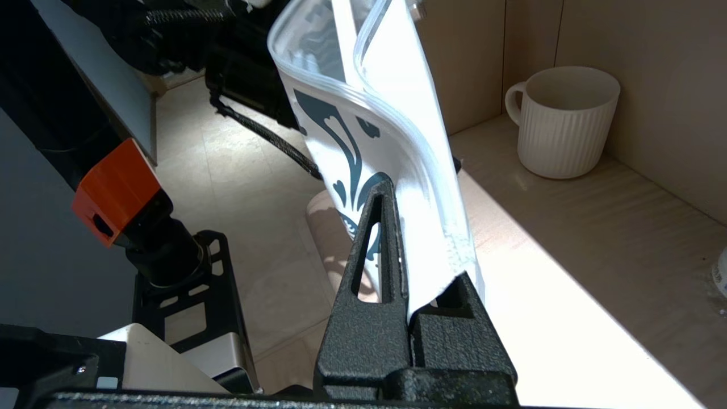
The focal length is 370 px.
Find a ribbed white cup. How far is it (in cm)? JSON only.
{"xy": [564, 118], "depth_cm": 36.5}
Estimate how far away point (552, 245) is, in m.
0.37
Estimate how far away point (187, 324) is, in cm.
52.5
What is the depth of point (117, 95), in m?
2.39
